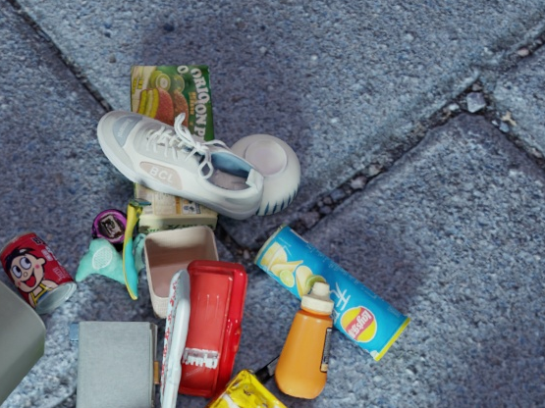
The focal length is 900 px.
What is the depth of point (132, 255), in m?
1.163
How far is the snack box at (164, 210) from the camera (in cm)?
126.3
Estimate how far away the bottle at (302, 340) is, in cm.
115.3
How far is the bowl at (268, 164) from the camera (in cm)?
125.8
